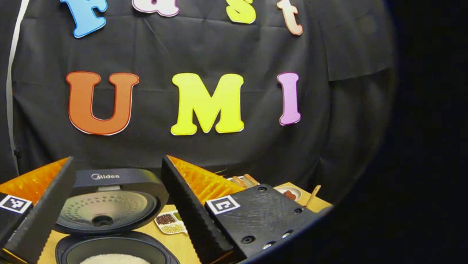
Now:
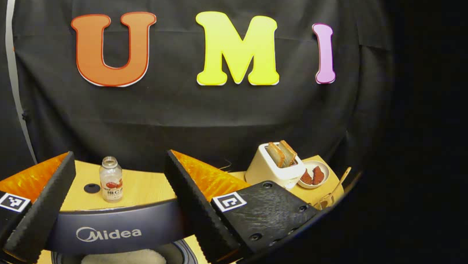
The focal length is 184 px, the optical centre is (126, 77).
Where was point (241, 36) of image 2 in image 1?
[210, 94]
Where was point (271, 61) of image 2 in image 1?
[236, 112]
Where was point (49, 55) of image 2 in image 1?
[44, 102]
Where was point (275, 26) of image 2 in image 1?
[241, 82]
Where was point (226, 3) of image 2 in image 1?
[199, 64]
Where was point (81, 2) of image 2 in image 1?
[76, 57]
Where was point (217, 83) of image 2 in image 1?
[188, 133]
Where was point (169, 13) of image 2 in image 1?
[150, 74]
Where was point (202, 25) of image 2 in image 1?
[177, 85]
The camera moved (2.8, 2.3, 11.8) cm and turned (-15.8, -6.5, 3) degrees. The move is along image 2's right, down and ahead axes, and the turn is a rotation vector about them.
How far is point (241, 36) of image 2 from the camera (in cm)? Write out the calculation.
Match in image 1: (210, 94)
Lens distortion: too large to triangulate
Depth ≈ 51.1 cm
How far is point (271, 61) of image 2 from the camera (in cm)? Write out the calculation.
Match in image 1: (236, 112)
Lens distortion: too large to triangulate
Depth ≈ 49.3 cm
